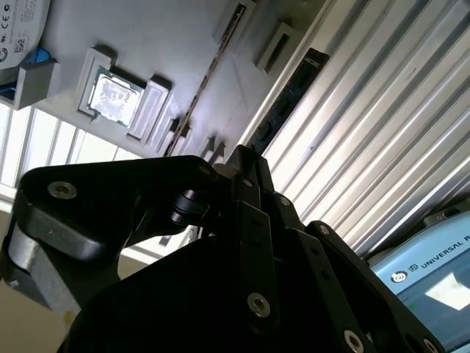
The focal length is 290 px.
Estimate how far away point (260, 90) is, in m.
0.241
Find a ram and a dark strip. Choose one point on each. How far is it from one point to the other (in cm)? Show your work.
Ram: pixel (210, 71), depth ≈ 23.1 cm
Dark strip: pixel (288, 99), depth ≈ 14.2 cm
Difference across the image ≈ 6.4 cm
Depth difference = 23.1 − 14.2 = 8.9 cm
Distance = √(difference across the image² + depth difference²) = √(6.4² + 8.9²) = 11.0 cm
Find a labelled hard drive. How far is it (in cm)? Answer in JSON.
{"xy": [22, 22], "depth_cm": 18.6}
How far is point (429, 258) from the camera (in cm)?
29.6
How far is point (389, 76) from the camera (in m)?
0.241
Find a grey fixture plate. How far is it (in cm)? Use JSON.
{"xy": [170, 37], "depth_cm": 21.9}
